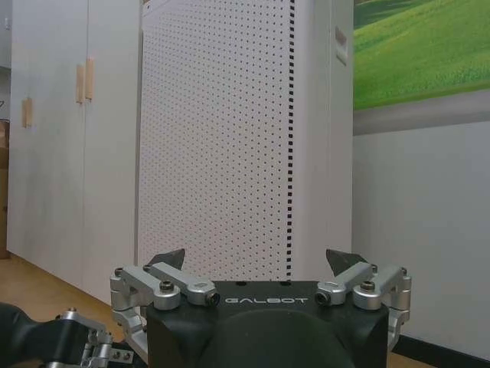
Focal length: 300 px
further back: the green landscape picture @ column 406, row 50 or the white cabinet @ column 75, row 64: the white cabinet
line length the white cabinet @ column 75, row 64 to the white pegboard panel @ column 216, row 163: 39.8 inches
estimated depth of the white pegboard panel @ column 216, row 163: 27.5 inches
